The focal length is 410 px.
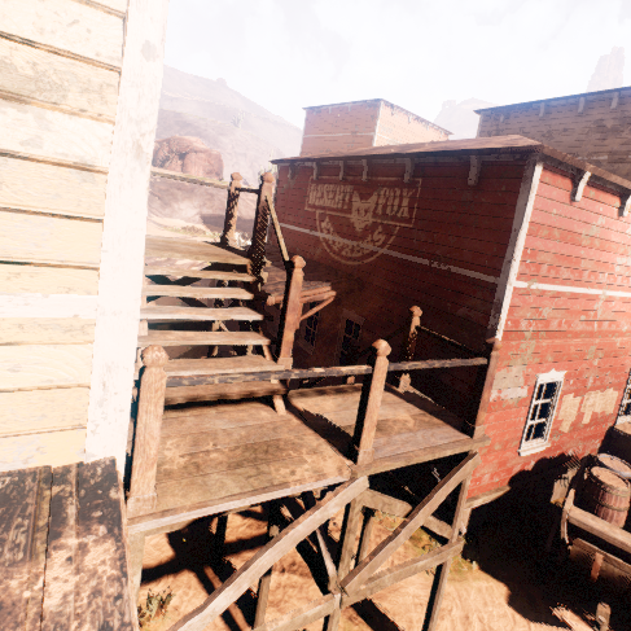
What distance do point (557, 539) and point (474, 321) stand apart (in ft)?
16.4

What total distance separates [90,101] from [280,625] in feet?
14.1

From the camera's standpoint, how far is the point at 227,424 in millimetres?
4363

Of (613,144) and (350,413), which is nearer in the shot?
(350,413)

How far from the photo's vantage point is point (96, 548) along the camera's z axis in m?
1.77

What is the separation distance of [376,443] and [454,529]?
1.75m

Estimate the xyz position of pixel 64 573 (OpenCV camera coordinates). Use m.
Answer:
(-0.91, 0.93, 1.68)

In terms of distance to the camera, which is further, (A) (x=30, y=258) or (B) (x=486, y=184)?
(B) (x=486, y=184)

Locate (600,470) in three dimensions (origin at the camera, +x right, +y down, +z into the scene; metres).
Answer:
(5.13, 2.76, 7.29)

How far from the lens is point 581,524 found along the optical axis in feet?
21.7

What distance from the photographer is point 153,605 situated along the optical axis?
585cm

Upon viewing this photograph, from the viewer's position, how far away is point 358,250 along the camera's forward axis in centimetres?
1014

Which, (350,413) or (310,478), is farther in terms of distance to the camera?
(350,413)

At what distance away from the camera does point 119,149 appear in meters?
1.82

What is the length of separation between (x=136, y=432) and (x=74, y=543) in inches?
45.5

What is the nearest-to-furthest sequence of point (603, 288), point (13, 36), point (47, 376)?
point (13, 36) < point (47, 376) < point (603, 288)

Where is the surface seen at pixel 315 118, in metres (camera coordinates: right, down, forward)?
(0.06, -15.22, 30.83)

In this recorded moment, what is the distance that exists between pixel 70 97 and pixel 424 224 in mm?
7275

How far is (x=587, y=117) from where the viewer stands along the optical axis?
13072mm

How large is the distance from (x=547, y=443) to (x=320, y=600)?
6382mm

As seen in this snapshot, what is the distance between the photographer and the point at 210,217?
4581 centimetres

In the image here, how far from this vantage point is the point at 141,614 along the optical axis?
5.92 m

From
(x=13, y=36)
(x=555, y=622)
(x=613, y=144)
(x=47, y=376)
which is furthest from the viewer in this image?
(x=613, y=144)
